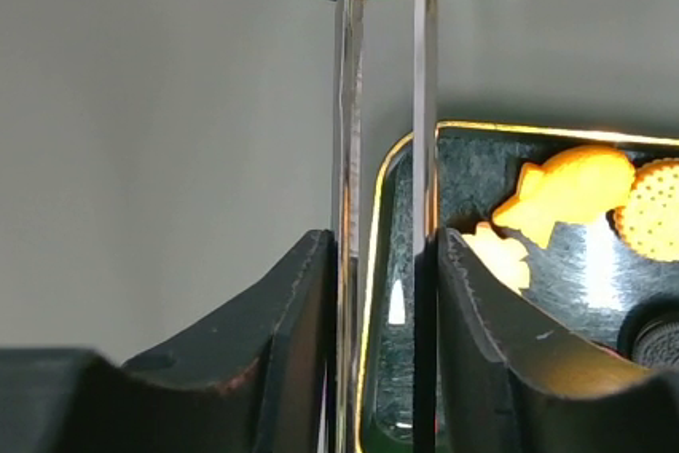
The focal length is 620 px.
> If the gripper shifted slightly right, as seen from its camera, would its distance to the orange cookie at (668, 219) become smaller or larger?
smaller
> If you covered the half of the photo that does show the part of the tray at (595, 284), which half would stay visible, right or left?
left
